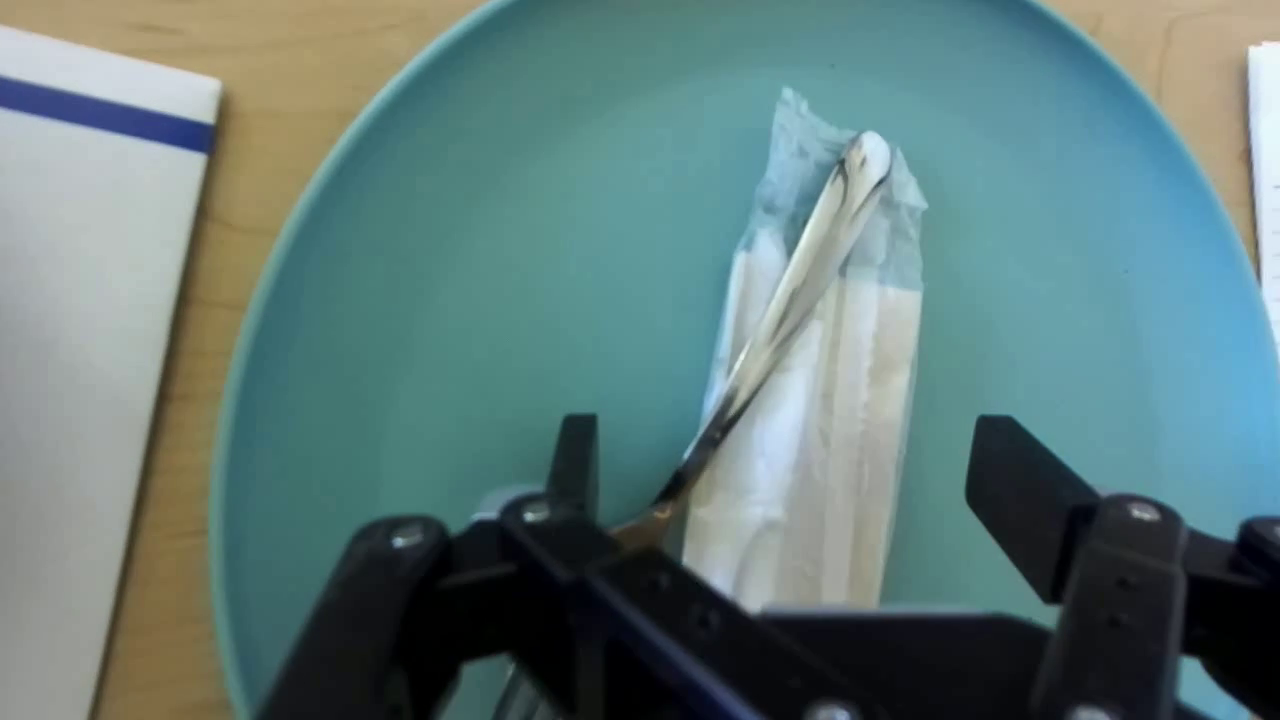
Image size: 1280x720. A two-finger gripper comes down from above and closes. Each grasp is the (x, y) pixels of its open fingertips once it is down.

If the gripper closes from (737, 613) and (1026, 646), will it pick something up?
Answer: No

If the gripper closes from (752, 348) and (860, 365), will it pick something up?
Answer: No

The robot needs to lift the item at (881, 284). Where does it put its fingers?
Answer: [[685, 322], [920, 389]]

